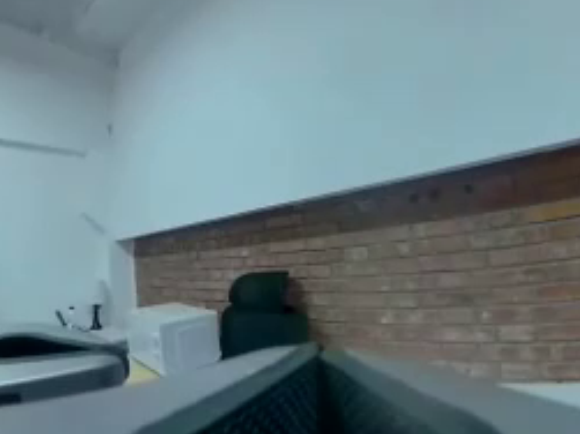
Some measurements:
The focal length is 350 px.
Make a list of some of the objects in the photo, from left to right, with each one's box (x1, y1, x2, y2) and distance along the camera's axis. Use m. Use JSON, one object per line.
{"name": "white box", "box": [127, 302, 220, 374], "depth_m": 1.296}
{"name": "black office chair", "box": [220, 270, 310, 358], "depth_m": 1.365}

